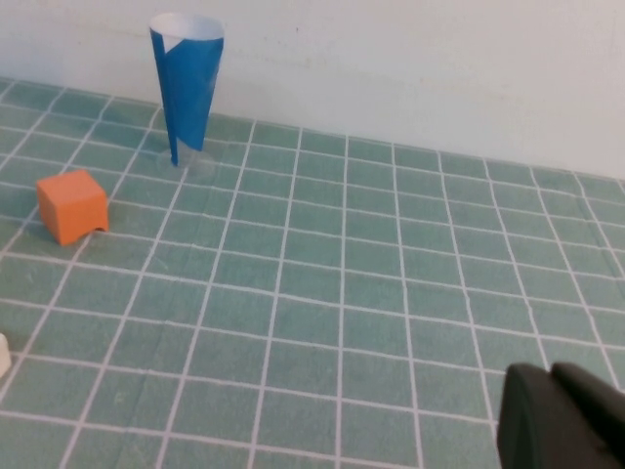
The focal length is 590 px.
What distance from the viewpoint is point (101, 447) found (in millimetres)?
329

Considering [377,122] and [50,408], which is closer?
[50,408]

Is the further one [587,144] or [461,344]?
[587,144]

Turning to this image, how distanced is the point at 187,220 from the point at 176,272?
0.198 feet

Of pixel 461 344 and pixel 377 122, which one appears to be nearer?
pixel 461 344

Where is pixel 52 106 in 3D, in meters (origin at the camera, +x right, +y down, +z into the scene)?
(-0.243, -0.132, 0.572)

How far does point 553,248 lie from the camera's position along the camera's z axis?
539mm

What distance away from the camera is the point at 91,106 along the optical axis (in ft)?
1.91

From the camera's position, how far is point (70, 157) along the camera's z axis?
517mm

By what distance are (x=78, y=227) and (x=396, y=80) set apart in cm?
33.8

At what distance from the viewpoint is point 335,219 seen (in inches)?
20.36

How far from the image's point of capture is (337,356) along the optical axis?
15.96 inches

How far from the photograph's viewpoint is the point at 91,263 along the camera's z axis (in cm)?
42.6

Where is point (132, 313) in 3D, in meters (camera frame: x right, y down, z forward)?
(-0.117, 0.047, 0.401)

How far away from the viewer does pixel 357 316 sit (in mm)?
436

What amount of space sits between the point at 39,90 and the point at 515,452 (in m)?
0.60

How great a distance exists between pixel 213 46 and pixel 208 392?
27.7cm

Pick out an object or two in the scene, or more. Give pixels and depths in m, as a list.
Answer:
- orange cube [71,205]: 0.427 m
- tall dark-blue paper cone [187,82]: 0.484 m
